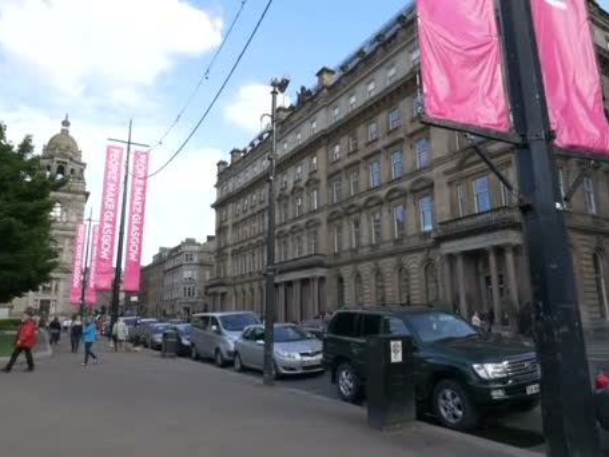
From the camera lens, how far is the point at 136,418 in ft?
24.7

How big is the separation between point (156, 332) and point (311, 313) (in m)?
18.0

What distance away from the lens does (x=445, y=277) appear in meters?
28.9

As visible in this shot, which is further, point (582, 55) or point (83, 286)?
point (83, 286)

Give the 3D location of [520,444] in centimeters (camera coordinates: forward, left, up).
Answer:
(624, -287, -287)

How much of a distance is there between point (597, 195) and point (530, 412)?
941 inches

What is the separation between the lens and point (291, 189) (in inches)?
1898

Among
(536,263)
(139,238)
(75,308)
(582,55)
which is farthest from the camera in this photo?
(75,308)

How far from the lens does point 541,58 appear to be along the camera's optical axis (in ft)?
15.6

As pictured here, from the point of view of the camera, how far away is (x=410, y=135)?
33305mm

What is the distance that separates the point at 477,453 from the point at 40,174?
1056 inches

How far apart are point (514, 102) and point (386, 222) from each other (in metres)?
30.8

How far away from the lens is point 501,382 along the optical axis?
664 centimetres

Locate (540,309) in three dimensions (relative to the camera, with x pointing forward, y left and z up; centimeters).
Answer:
(405, -204, -70)

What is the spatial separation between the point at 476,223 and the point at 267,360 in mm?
18214

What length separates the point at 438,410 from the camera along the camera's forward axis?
7.33 meters

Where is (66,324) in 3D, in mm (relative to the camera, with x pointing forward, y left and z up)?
(55864, 27027, -10860)

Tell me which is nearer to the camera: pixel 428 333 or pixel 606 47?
pixel 428 333

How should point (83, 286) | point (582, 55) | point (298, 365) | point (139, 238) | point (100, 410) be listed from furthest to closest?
point (83, 286), point (139, 238), point (298, 365), point (100, 410), point (582, 55)

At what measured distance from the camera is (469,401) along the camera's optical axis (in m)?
6.80

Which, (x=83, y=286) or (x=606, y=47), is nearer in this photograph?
(x=606, y=47)

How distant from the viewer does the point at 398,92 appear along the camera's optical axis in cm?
3446

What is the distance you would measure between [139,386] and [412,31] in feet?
101
